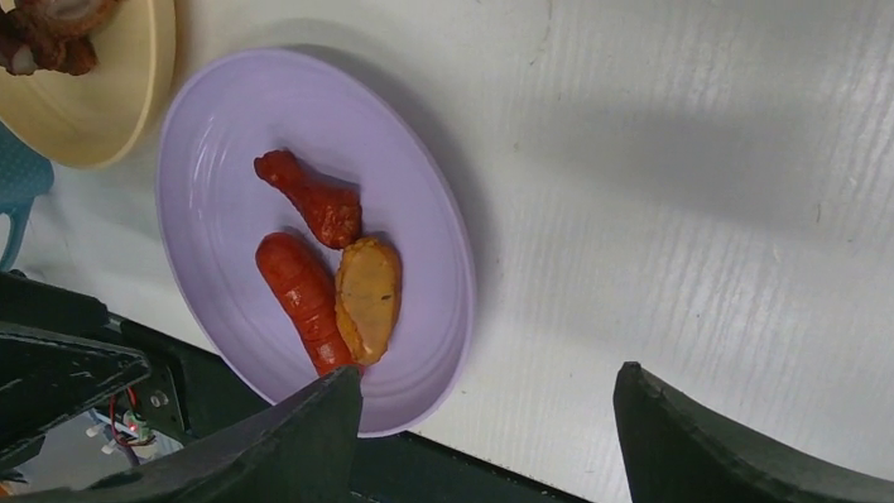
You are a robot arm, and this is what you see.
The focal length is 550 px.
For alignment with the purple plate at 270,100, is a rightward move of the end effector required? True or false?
false
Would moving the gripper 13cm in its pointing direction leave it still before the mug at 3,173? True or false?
true
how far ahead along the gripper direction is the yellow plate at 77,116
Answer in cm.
about 22.2cm
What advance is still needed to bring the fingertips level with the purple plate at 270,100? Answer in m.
about 0.163m
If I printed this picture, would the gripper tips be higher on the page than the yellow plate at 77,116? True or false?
false
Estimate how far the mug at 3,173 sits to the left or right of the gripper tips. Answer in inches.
12.5in left
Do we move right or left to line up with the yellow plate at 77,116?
left
